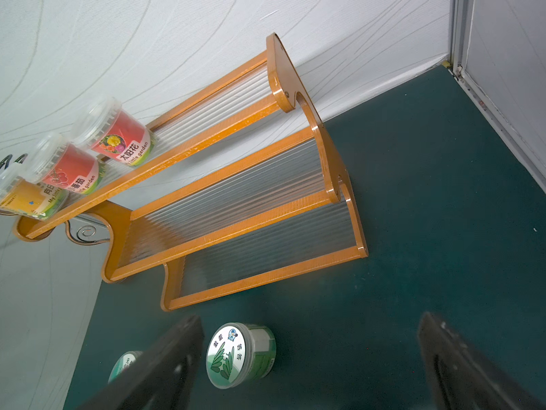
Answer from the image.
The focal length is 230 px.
fingertips to the leaf-print jar near (241, 352), full move in tool frame pls
Answer:
left 4.2 inches, down 10.8 inches and forward 6.3 inches
